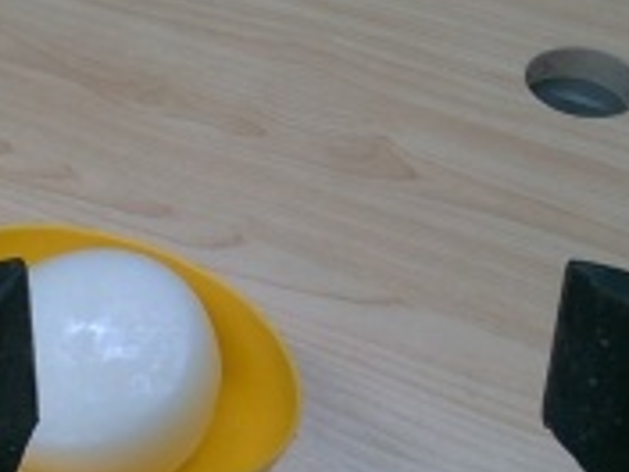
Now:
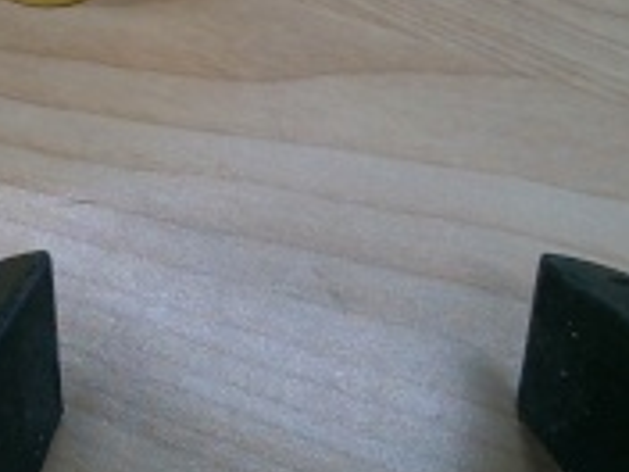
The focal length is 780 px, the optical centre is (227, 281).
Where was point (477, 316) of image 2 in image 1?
out of view
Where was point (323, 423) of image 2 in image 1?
out of view
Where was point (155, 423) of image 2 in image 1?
out of view
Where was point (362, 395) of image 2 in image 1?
out of view
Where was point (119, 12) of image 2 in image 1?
out of view
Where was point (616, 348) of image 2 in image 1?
on the gripper
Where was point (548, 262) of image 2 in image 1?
on the gripper
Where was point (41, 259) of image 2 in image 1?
on the gripper
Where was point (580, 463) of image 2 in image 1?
on the gripper
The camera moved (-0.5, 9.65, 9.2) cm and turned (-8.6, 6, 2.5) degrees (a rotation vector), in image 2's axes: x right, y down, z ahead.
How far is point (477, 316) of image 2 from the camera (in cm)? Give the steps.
Match in image 1: out of view, so can't triangulate
Depth ≈ 11.3 cm
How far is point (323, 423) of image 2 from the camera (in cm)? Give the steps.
Match in image 1: out of view, so can't triangulate
Depth ≈ 10.5 cm
